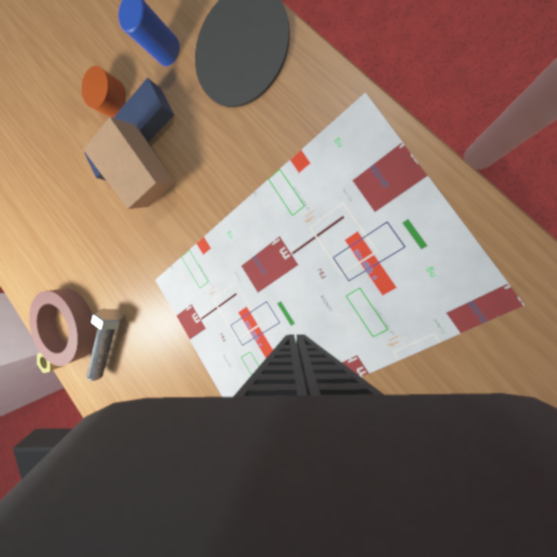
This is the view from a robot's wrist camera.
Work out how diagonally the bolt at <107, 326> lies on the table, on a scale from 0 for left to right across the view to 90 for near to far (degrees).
roughly 66 deg
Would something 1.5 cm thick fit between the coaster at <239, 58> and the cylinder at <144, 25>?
yes
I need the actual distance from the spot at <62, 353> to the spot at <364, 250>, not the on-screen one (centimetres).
roughly 43.8 cm
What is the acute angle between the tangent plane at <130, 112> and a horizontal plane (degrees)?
roughly 0 deg
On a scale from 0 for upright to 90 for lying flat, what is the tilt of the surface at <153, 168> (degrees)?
roughly 1 deg
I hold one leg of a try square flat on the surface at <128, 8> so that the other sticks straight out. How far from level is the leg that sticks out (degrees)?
roughly 90 deg
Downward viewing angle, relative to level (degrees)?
roughly 69 deg
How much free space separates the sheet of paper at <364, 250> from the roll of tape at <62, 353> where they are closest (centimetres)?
roughly 14.0 cm
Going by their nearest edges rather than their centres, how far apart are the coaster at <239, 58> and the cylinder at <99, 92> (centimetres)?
roughly 10.5 cm
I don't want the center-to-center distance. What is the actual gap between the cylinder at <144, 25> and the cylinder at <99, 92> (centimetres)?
roughly 5.7 cm
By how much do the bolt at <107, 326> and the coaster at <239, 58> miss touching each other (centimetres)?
roughly 28.5 cm
